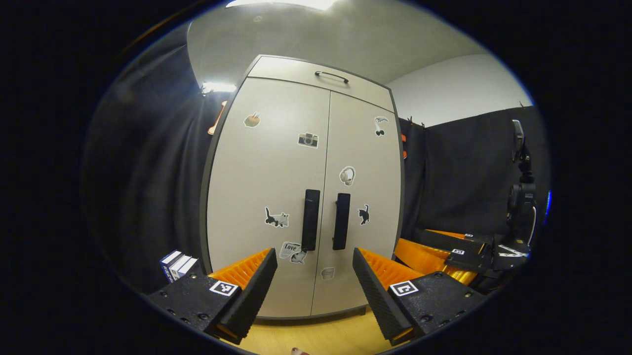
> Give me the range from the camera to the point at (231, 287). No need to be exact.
About 0.06 m.
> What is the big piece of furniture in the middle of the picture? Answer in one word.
Cabinet
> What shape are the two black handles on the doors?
They are long, upright rectangles.
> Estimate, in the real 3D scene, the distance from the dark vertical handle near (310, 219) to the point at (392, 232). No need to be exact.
About 0.27 m.
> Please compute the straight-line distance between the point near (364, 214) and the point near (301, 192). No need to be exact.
About 0.17 m.
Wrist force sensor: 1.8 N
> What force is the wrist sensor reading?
The wrist force sensor reads 1.8 N.
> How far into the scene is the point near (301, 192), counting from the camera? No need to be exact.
About 0.34 m.
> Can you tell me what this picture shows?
A robot's gripper with black and orange fingers faces a closed, pale two-door cabinet decorated with stickers, with dark curtains on both sides.
